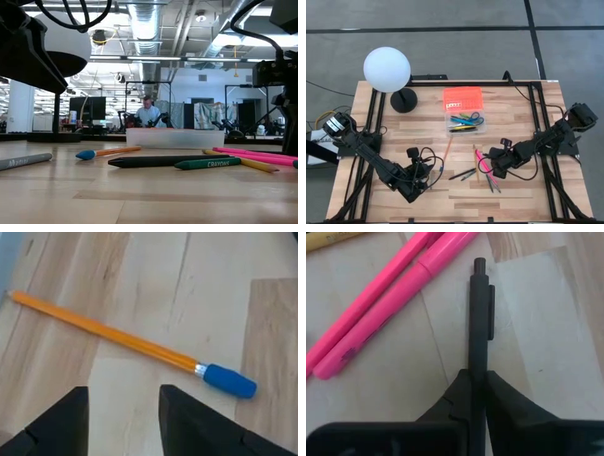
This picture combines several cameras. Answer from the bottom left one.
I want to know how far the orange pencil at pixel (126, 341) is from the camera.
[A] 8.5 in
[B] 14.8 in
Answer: A
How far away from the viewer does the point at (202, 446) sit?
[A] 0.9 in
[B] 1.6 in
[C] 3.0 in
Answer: C
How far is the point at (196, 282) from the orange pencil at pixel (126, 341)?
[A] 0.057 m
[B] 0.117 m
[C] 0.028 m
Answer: A
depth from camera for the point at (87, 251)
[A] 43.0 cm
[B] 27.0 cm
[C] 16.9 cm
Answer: B
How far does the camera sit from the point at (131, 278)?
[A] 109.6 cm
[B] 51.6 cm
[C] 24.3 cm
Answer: C
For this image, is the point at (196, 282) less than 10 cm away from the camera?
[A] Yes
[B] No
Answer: B
